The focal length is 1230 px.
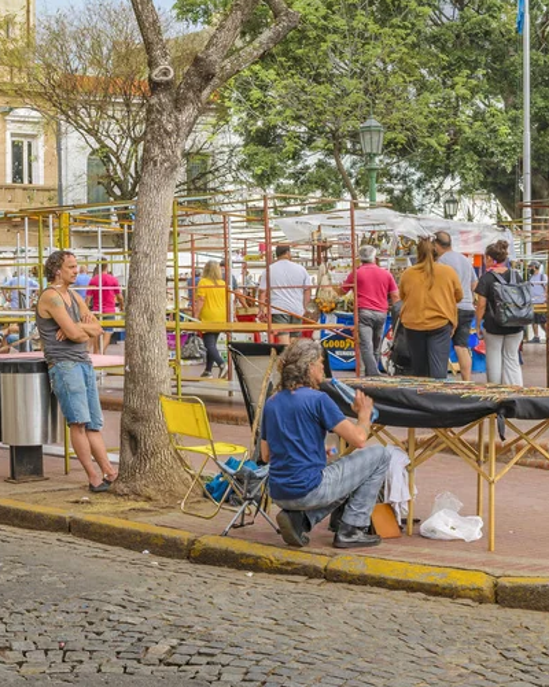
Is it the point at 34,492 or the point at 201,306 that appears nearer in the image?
the point at 34,492

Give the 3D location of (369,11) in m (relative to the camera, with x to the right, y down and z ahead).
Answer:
(2.64, -9.18, 33.81)

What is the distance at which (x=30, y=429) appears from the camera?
399 inches

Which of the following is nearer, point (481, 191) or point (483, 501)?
point (483, 501)

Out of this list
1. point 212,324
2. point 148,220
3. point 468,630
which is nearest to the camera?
point 468,630

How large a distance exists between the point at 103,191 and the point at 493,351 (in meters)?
36.7

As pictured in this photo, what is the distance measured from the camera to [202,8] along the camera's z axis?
3692 cm

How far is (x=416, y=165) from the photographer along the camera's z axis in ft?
118

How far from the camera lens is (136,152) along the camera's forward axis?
39.2 m

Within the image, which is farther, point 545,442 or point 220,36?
point 545,442

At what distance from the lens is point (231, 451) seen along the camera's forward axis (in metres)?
8.74

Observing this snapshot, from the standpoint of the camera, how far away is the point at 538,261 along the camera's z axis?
23998mm

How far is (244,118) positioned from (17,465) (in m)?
25.9

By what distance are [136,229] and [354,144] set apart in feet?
85.3

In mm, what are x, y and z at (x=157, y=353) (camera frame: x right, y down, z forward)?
(-866, 71, 9057)

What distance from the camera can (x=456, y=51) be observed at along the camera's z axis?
34108 mm

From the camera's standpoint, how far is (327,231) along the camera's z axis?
21.3 meters

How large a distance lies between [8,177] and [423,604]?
140 feet

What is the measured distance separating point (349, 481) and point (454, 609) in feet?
3.89

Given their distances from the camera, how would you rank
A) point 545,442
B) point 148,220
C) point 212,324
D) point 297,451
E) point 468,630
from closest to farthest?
1. point 468,630
2. point 297,451
3. point 148,220
4. point 545,442
5. point 212,324

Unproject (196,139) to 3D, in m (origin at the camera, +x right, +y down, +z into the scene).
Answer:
(-2.66, -7.02, 42.11)

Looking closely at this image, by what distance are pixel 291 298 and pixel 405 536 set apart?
7431 mm

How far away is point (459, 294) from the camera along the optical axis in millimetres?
11159
